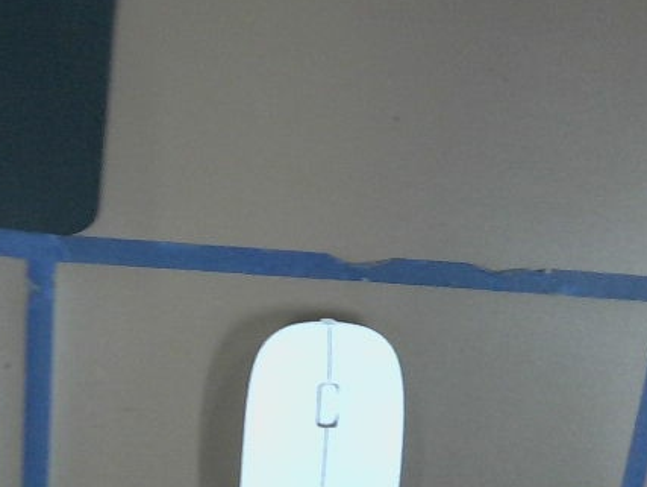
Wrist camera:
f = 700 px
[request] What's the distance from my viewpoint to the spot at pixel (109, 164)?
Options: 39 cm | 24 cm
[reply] 24 cm
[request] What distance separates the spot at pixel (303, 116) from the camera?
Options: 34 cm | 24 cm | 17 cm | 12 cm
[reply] 24 cm
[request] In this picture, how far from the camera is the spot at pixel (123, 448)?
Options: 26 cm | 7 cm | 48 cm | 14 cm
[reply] 26 cm
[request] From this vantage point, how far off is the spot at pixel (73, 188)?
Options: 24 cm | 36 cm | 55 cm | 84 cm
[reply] 24 cm
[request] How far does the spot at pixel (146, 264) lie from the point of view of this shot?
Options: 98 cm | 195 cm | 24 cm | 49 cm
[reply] 24 cm
